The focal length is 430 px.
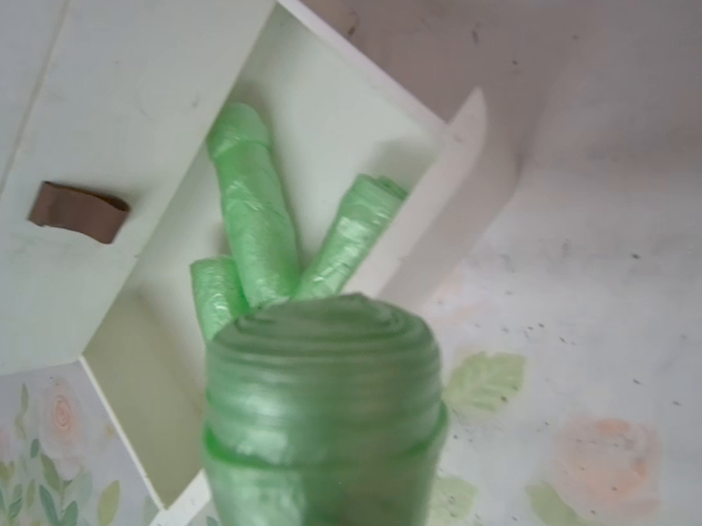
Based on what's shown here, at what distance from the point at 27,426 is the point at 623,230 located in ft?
1.883

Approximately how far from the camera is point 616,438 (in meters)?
0.199

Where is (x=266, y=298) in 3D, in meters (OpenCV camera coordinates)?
(-0.046, 0.019, 0.232)

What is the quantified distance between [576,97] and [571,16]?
35 millimetres

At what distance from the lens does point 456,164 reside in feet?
0.519

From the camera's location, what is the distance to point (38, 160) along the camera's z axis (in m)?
0.168

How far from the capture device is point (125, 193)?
20.7 centimetres

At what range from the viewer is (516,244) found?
220 mm

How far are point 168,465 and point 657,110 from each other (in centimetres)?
30.3

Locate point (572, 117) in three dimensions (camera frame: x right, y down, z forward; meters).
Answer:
(0.102, -0.062, 0.209)

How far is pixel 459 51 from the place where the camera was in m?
0.234

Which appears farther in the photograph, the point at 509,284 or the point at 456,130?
the point at 509,284

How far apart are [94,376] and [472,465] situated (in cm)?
23.3

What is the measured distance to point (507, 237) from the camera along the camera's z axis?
22.2cm

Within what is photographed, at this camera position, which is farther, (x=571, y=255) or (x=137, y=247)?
(x=137, y=247)

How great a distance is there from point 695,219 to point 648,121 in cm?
4.3

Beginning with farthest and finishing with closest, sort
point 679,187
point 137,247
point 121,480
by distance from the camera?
point 121,480, point 137,247, point 679,187

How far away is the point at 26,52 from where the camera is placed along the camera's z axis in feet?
0.468

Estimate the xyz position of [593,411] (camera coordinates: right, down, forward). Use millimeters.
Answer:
(112, 65, 203)

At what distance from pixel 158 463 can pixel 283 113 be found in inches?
8.43

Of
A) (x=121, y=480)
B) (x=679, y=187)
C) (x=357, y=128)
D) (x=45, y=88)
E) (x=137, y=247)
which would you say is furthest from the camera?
(x=121, y=480)

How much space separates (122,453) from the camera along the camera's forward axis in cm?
37.2

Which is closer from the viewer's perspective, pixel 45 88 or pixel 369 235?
pixel 45 88
